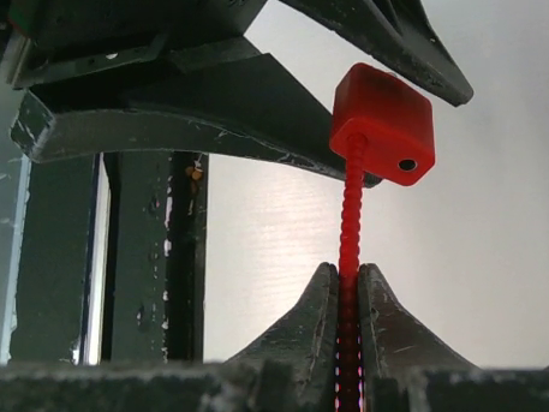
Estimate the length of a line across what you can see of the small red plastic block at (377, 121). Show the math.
Actual span ≈ 3.7 cm
Opposite edges: (335, 96), (434, 156)
Span in pixels = √((434 − 335)² + (156 − 96)²) = 116 px
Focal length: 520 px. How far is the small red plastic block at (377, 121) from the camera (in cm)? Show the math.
Depth = focal length × actual span ÷ span in pixels = 520 × 3.7 ÷ 116 = 16.6 cm
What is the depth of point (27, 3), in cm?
11.4
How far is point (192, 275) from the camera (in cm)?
32.1
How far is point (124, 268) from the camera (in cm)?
32.8
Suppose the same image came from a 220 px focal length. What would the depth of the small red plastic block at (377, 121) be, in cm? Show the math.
Depth = focal length × actual span ÷ span in pixels = 220 × 3.7 ÷ 116 = 7.0 cm
